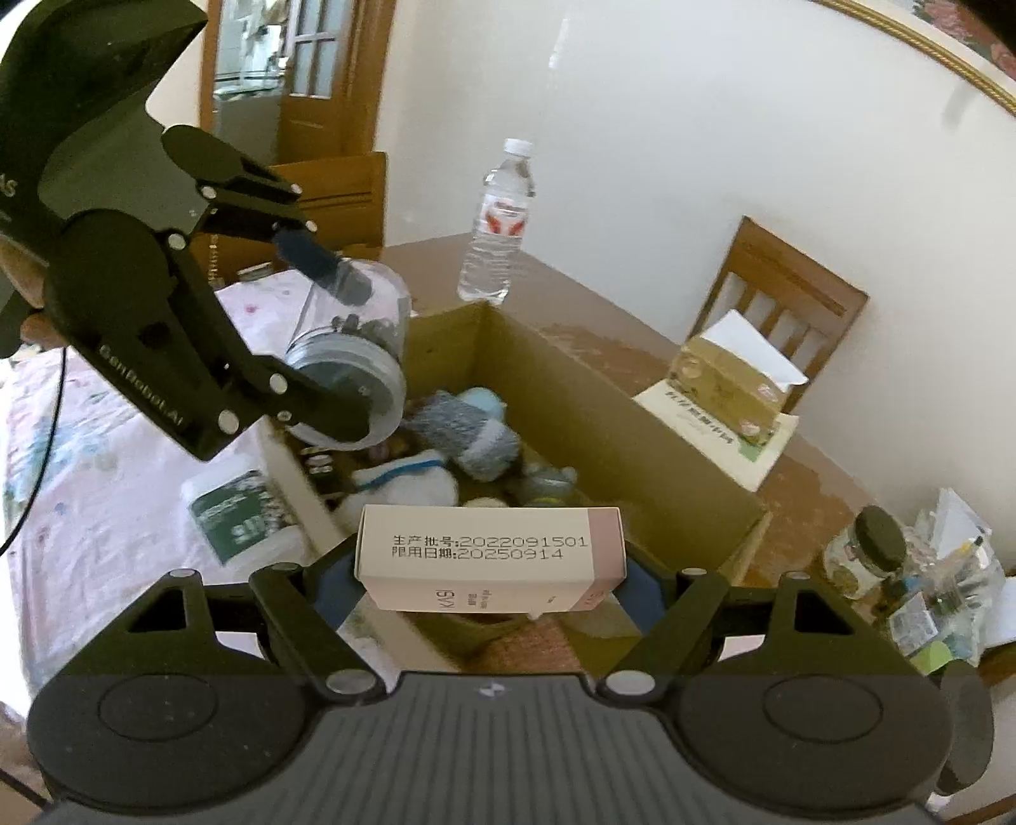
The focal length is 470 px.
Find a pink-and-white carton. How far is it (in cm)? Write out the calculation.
Pixel: (489, 556)
Endpoints: (355, 559), (625, 562)
Size in pixels = √((625 − 355)² + (562 − 559)²) = 270 px
Actual size ≈ 7.0 cm
Depth = focal length × actual size ÷ size in pixels = 470 × 7.0 ÷ 270 = 12.2 cm
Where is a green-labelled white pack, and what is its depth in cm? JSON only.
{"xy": [239, 511], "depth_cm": 26.8}
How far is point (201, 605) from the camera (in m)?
0.068
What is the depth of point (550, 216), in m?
1.420
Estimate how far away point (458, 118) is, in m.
1.477
